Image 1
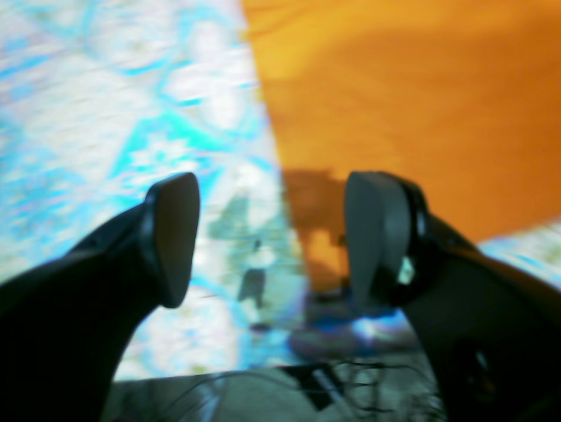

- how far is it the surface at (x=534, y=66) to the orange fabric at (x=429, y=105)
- 0.062 m.
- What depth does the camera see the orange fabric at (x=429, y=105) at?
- 0.208 m.
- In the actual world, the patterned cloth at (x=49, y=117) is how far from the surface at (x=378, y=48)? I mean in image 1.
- 0.284 m.
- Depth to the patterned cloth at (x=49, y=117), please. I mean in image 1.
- 0.285 m.
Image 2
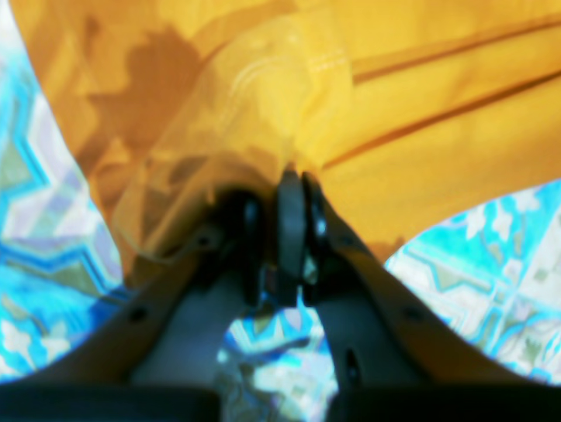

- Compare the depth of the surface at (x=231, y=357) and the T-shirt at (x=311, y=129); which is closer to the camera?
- The T-shirt at (x=311, y=129).
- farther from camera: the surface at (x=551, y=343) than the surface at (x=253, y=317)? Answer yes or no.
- Yes.
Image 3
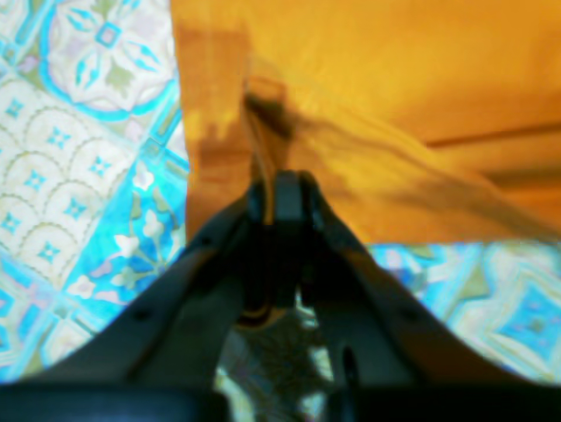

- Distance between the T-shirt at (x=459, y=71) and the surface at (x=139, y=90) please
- 0.165 m.
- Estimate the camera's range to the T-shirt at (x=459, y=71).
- 0.146 m.
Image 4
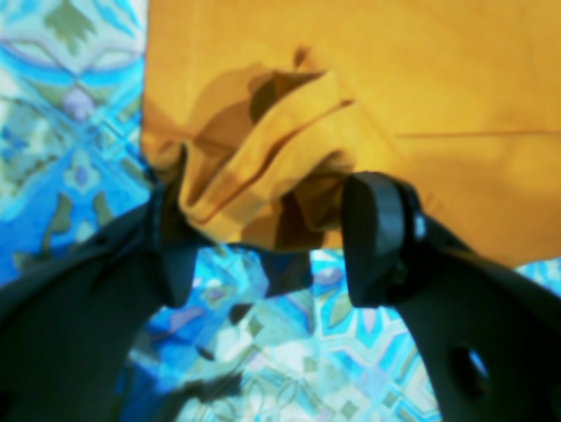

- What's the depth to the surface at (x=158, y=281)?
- 0.088 m.
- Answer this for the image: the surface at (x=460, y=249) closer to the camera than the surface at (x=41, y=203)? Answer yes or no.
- Yes.
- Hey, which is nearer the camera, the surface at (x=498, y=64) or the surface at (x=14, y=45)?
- The surface at (x=14, y=45).
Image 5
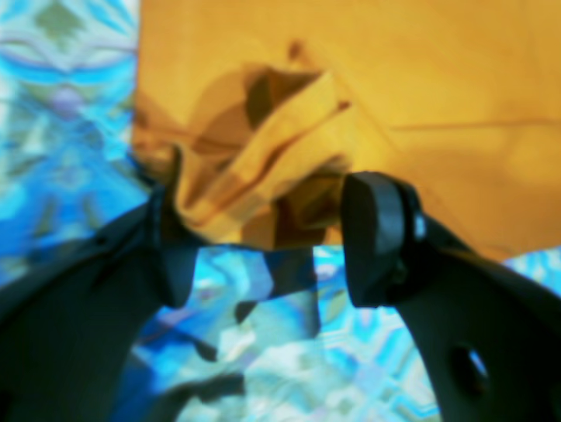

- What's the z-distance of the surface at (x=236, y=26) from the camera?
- 0.133 m.
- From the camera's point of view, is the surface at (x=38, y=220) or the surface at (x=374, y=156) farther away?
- The surface at (x=374, y=156).
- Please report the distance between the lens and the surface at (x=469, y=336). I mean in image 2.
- 0.176 m.
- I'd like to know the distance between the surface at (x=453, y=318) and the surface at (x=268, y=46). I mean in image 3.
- 0.163 m.
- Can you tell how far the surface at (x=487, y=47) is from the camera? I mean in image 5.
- 0.161 m.
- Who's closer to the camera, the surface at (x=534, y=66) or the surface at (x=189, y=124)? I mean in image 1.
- The surface at (x=534, y=66).
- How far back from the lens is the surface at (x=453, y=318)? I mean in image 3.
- 0.157 m.
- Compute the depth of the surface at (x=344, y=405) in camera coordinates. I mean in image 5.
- 0.145 m.
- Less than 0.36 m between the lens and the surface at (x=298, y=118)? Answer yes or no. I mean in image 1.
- Yes.
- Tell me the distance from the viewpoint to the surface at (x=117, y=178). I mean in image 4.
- 0.121 m.
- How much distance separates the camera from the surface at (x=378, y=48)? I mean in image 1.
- 0.221 m.
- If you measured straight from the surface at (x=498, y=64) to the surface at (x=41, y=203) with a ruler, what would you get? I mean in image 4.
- 0.233 m.
